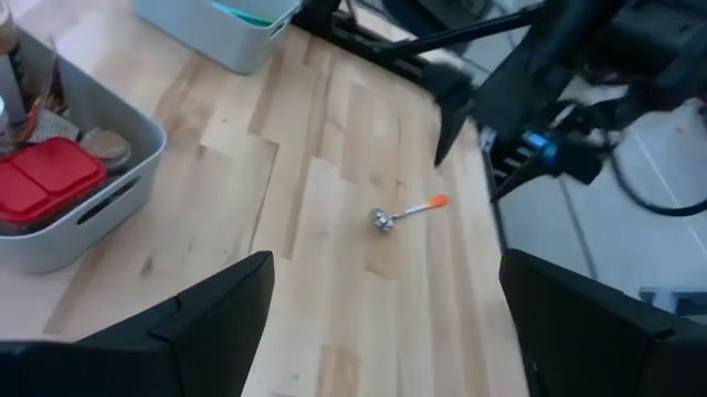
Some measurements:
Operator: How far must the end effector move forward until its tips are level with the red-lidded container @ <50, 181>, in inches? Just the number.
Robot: 5.1
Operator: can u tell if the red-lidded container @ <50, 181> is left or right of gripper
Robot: left
